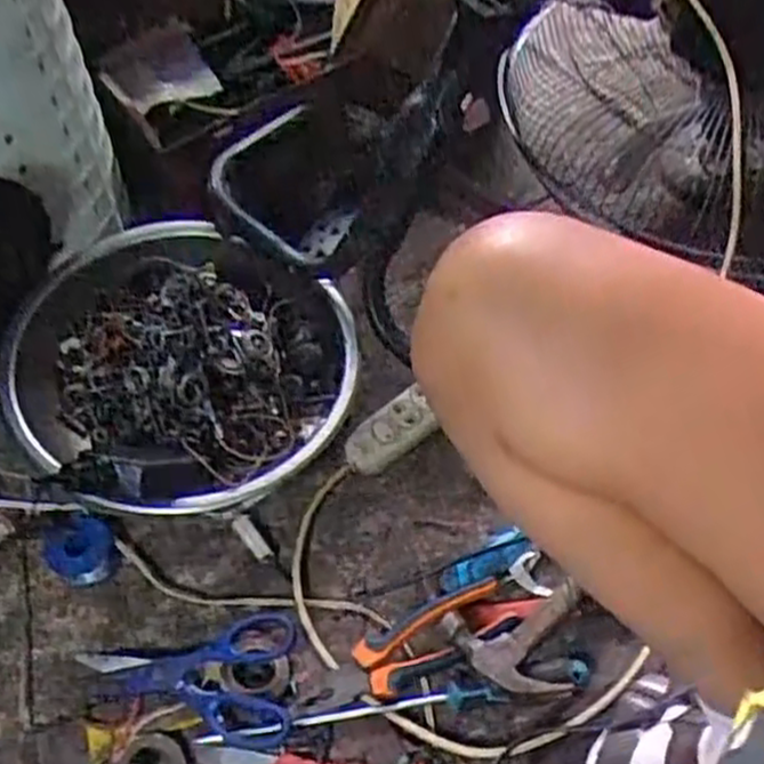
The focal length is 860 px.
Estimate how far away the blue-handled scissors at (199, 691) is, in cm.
68.3
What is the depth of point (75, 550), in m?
0.735
